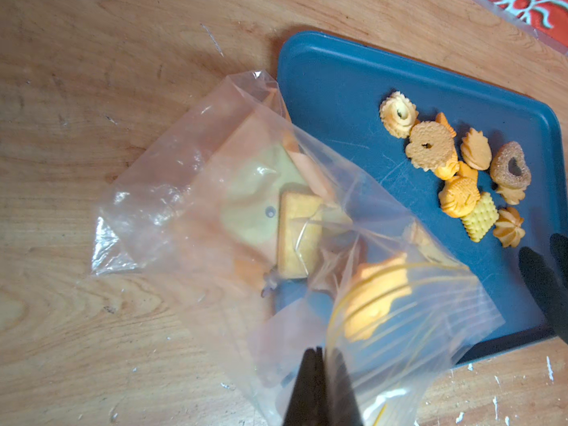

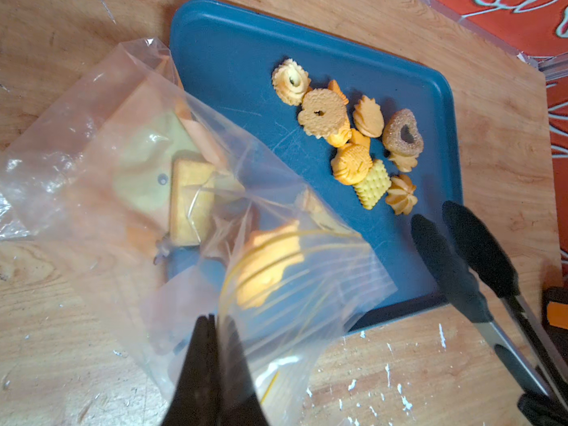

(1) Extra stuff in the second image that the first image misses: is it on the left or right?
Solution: right
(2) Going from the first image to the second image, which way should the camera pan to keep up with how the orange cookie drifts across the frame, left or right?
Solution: left
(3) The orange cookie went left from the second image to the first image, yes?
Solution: no
